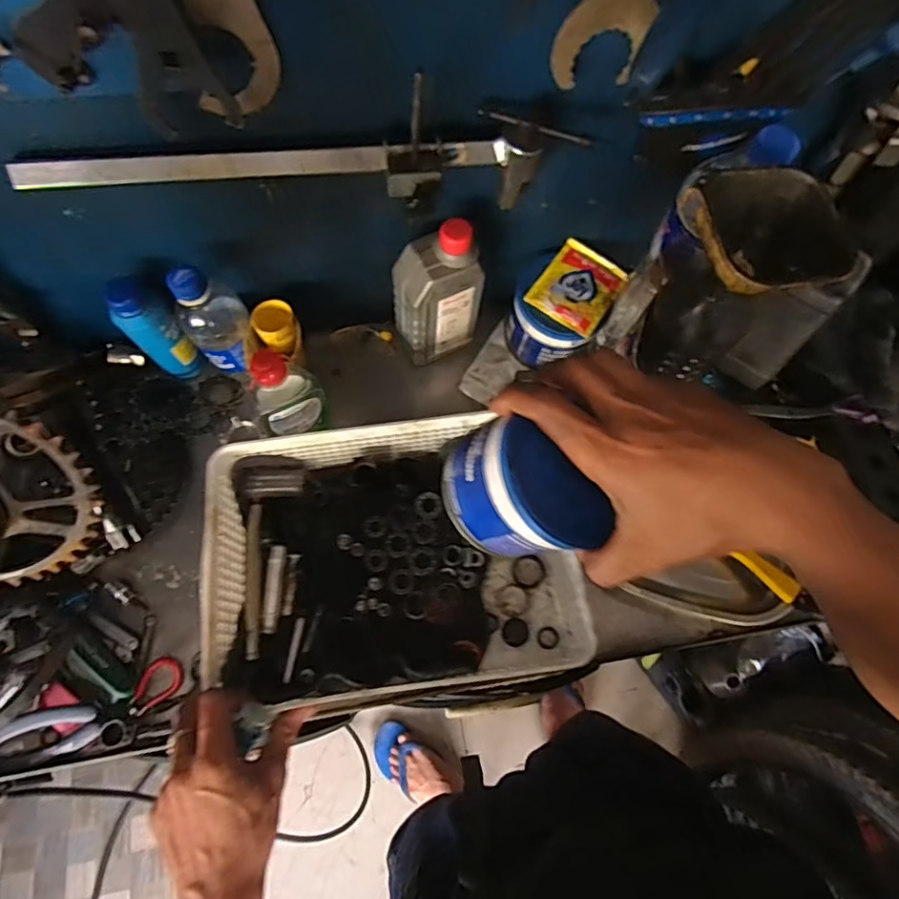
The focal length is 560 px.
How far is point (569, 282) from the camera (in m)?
0.60
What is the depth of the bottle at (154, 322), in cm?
56.5
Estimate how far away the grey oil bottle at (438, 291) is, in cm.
58.5
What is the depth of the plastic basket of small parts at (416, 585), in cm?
54.1
